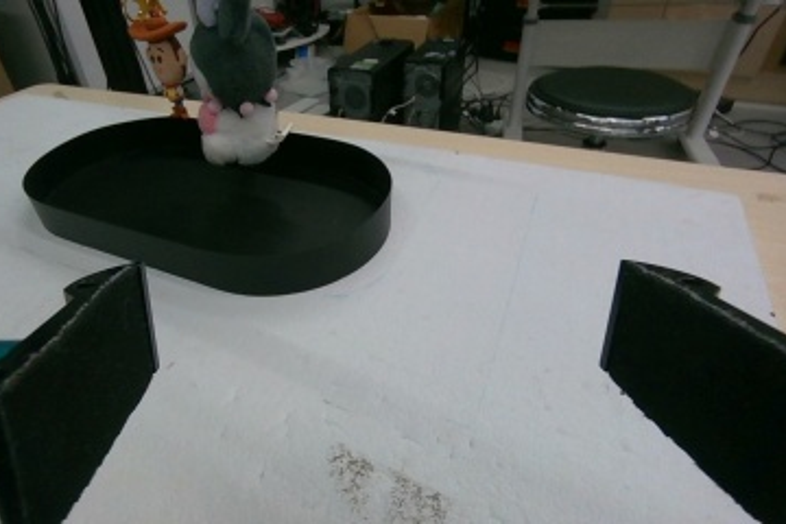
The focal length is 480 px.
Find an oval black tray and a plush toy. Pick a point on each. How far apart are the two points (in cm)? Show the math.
Oval black tray: at (267, 228), depth ≈ 33.1 cm
Plush toy: at (232, 49), depth ≈ 28.8 cm
Difference across the image ≈ 10.7 cm
Depth difference = 33.1 − 28.8 = 4.3 cm
Total distance = √(difference across the image² + depth difference²) = √(10.7² + 4.3²) = 11.5 cm
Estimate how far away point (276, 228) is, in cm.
33.0
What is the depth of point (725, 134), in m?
1.85
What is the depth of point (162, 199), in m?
0.38
